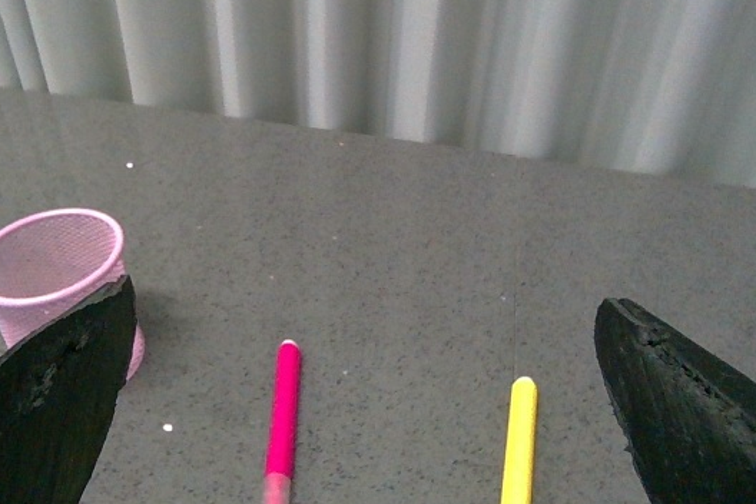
> Estimate how far the yellow marker located at (523, 415) sits to the left or right of the gripper tips.
[A] 0.116 metres right [B] 0.116 metres left
A
> Looking down the gripper's axis, how far ahead of the tips is the yellow marker located at (523, 415)?
[A] 0.085 metres [B] 0.153 metres
B
